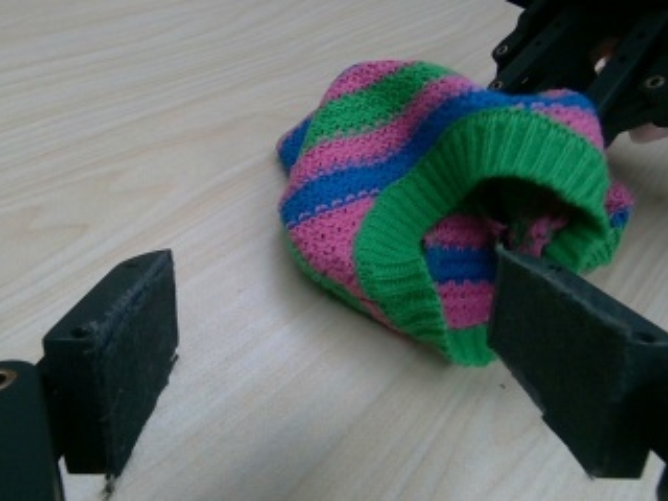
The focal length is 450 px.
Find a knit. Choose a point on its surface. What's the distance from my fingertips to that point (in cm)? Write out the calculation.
Where the fingertips would meet: at (333, 280), depth ≈ 11.4 cm
Knit: at (443, 170), depth ≈ 15.6 cm
Forward = object depth - fingertip depth = 15.6 - 11.4 = 4.2 cm
Right of the fingertips ≈ 4.2 cm
Down from the fingertips ≈ -3.5 cm
Straight-line distance = √(forward² + right² + down²) = √(4.2² + 4.2² + (-3.5)²) = 6.9 cm
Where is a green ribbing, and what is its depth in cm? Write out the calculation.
Location: (370, 107)
Opposite edges: (307, 136), (447, 71)
Size in the image = √((447 - 307)² + (136 - 71)²) = 154 px
True size ≈ 5.8 cm
Distance = focal length × true size / size in the image = 450 × 5.8 / 154 = 16.9 cm
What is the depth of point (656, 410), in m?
0.065
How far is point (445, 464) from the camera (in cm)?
14.6
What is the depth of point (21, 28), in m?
0.285
